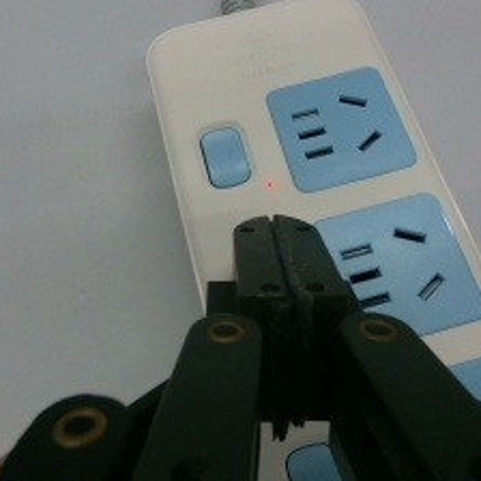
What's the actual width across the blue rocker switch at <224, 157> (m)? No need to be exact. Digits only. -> 0.01
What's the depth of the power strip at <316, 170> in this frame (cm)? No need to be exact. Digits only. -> 12
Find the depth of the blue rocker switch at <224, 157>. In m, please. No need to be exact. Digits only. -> 0.13
